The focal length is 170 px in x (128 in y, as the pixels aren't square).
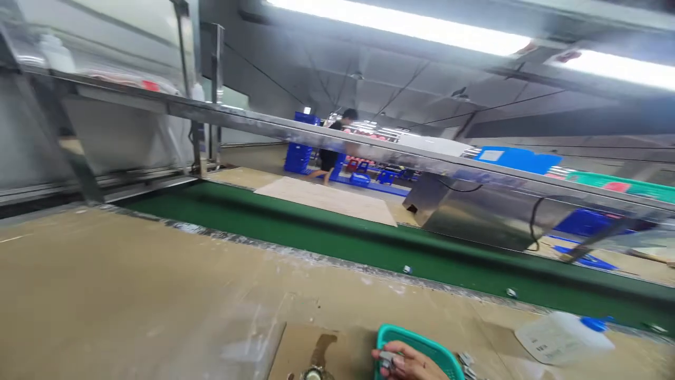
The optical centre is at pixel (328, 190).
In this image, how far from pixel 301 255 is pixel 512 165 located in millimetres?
750

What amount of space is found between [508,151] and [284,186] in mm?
1049

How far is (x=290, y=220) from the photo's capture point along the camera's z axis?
2.283 ft

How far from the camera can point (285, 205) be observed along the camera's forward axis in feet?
2.790

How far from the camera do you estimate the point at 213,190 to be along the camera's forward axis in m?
0.874

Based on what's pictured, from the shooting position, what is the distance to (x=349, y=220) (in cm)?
82.0

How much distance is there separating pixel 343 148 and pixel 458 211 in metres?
0.941

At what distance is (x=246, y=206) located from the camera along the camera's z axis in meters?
0.765

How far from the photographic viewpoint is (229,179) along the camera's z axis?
105.6cm

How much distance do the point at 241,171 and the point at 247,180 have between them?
21.9 cm

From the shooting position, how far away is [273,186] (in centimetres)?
106.3

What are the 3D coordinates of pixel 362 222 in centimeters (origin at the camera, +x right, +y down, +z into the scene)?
(16.8, 21.1, 82.3)

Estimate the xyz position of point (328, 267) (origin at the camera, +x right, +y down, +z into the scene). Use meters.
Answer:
(0.001, 0.322, 0.526)

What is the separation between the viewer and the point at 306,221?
713 millimetres

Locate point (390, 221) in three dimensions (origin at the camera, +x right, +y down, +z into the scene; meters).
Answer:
(0.343, 0.231, 0.926)

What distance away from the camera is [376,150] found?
15.31 inches

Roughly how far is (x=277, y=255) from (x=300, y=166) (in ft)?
10.380

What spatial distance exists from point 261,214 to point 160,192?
1.670ft
